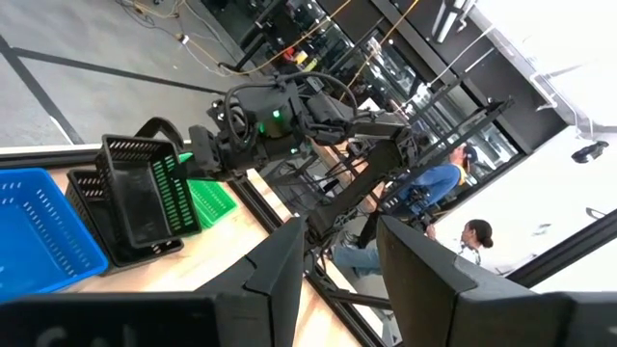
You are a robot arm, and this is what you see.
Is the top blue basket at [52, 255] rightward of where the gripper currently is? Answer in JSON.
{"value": false}

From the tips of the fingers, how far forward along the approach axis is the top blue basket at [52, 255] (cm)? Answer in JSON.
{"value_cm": 21.6}

